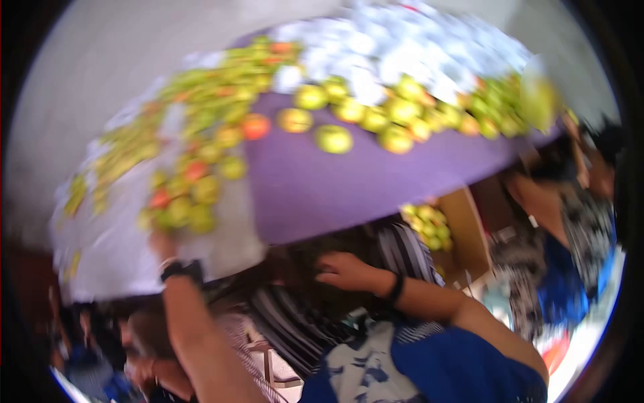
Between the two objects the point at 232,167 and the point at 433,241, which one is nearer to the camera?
the point at 232,167

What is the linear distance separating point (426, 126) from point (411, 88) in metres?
0.104

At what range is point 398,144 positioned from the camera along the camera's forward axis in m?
0.415

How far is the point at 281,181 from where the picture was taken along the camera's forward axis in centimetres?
43.5

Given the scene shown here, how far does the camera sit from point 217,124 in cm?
48.4

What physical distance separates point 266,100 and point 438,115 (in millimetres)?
459

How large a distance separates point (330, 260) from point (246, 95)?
1.564ft

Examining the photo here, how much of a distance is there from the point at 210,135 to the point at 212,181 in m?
0.133

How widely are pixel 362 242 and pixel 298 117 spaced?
47.8 centimetres

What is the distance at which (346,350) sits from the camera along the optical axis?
293mm

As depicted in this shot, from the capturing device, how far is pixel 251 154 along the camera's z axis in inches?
17.94

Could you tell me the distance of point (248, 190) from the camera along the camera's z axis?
43.8cm

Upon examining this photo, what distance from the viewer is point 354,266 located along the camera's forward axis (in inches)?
13.68

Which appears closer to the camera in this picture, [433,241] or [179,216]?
[179,216]

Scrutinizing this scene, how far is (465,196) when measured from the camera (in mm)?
586

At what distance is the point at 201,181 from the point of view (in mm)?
434

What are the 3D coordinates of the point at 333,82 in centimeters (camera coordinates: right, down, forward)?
(4.4, -28.7, 44.7)

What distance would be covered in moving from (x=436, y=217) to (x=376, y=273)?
58.8 centimetres

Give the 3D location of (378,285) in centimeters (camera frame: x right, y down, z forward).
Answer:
(10.8, 14.6, 32.1)

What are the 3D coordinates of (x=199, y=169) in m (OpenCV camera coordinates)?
(-0.283, -0.073, 0.441)
